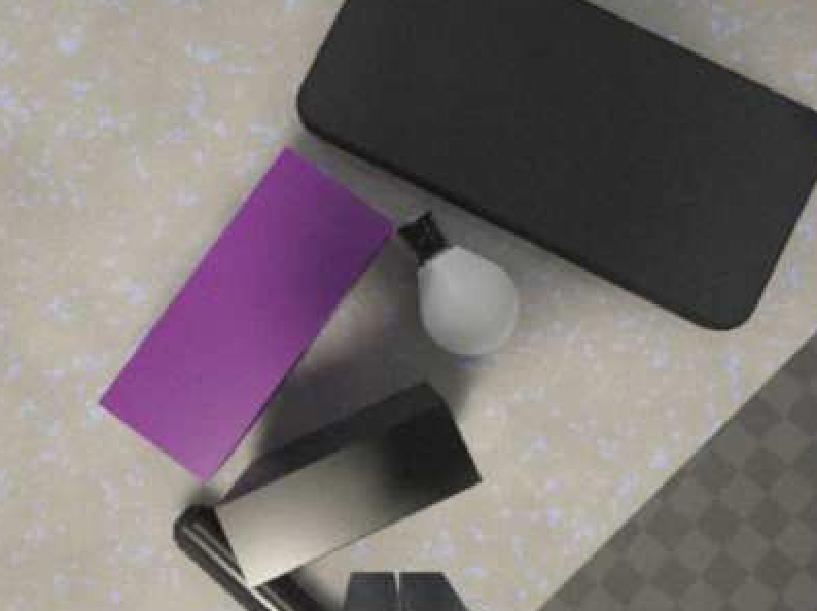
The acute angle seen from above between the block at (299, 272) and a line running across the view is 54°.
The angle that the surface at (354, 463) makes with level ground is 0°.
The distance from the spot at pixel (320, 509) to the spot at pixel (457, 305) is 6.9 cm.
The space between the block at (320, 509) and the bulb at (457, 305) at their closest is 1.2 cm.
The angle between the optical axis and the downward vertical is 4°.
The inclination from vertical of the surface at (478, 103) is 90°.
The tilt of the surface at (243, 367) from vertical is 90°.
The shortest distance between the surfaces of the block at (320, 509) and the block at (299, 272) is 0.6 cm.
